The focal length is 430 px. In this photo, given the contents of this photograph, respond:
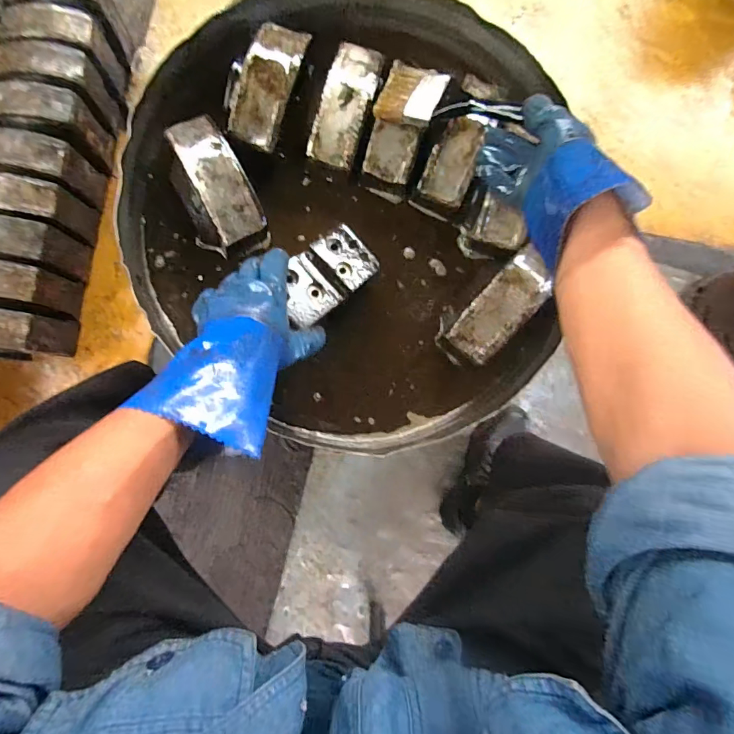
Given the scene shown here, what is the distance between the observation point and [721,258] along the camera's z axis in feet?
3.250

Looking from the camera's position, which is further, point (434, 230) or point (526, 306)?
point (434, 230)

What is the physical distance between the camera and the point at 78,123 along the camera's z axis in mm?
720

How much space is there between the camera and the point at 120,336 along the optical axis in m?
0.866

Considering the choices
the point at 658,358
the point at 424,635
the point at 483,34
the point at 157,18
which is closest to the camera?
the point at 658,358

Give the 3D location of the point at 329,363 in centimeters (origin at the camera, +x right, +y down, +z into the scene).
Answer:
(-5.2, -0.6, 57.4)

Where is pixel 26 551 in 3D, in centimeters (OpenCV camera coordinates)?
(-21.9, 11.8, 26.7)

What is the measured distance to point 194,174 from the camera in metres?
0.471

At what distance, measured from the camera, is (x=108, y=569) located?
0.318 meters

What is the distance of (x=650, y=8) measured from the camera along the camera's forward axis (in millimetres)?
1118

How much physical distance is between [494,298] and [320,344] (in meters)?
0.212

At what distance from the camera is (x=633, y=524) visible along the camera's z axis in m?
0.269

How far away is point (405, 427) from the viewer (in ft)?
1.888

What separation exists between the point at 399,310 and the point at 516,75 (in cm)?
34.9

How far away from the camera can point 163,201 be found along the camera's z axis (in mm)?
536

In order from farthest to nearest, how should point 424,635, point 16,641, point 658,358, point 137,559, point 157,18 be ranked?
point 157,18
point 424,635
point 137,559
point 658,358
point 16,641

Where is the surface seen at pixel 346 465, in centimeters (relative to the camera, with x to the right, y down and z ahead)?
(-4.5, 19.5, 87.3)

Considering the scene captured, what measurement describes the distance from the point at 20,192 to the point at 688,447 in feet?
3.064

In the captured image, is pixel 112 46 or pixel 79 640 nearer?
pixel 79 640

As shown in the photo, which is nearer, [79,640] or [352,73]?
[79,640]

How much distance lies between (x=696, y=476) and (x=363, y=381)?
373 millimetres

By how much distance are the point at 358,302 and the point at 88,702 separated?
0.459 m

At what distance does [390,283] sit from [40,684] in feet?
1.646
